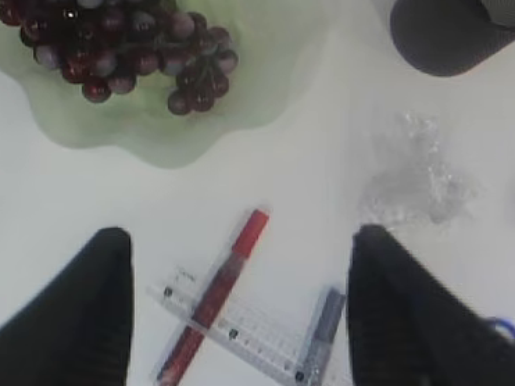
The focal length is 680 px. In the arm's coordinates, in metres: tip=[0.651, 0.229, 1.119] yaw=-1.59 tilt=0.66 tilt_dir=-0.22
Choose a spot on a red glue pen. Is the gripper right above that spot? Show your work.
Red glue pen: pixel (225, 282)
Going straight down, the gripper lands at: (155, 284)
Gap right in the picture ≈ 0.046 m
Gap up in the picture ≈ 0.002 m
Picture right, in the arm's axes = (cos(yaw), sin(yaw)) = (cos(-1.59), sin(-1.59)) = (-0.019, -1.000)
Picture up, in the arm's axes = (-sin(yaw), cos(yaw)) = (1.000, -0.019)
Move = gap right * picture right + gap up * picture up = 0.046 * (-0.019, -1.000) + 0.002 * (1.000, -0.019) = (0.001, -0.046) m
New position = tip + move = (0.651, 0.229) + (0.001, -0.046) = (0.652, 0.183) m
Distance to move = sqrt(0.001^2 + (-0.046)^2) = 0.046 m
Lined up (within 0.02 m)? 0.046 >= 0.02, so no
